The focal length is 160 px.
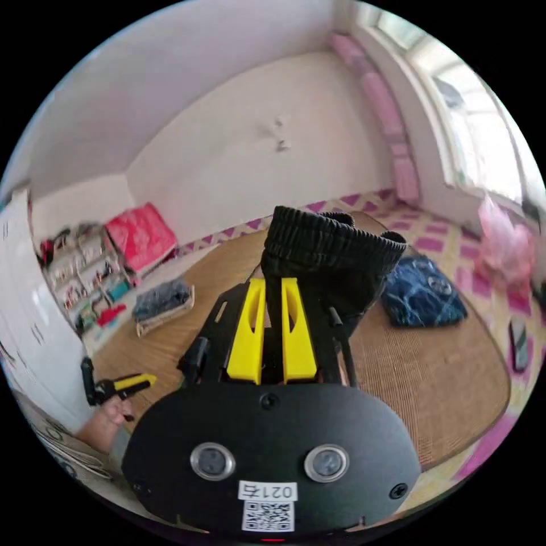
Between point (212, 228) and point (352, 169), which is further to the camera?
point (212, 228)

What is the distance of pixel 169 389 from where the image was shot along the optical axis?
0.544 meters

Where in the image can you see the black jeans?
[333,253]

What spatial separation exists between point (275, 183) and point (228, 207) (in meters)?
0.968

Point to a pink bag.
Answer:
(506, 244)

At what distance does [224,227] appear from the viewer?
3.007m

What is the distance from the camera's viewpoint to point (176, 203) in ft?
9.411

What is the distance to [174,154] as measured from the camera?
7.370ft

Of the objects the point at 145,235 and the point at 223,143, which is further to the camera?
the point at 145,235

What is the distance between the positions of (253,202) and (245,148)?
93.2cm

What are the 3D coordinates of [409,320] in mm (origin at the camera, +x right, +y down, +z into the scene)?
(548, 178, 503)

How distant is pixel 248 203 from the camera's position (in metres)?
2.645

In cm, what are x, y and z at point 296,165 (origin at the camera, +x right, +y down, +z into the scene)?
(33.6, -172.4, 214.8)

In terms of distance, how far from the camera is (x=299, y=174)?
2.217m

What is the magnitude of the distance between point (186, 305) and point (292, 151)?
8.233 feet

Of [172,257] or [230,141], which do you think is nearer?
[230,141]

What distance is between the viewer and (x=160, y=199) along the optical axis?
9.331 feet

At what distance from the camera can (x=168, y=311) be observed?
3.532ft

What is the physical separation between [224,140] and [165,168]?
1.444 meters

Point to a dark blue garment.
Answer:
(424,293)
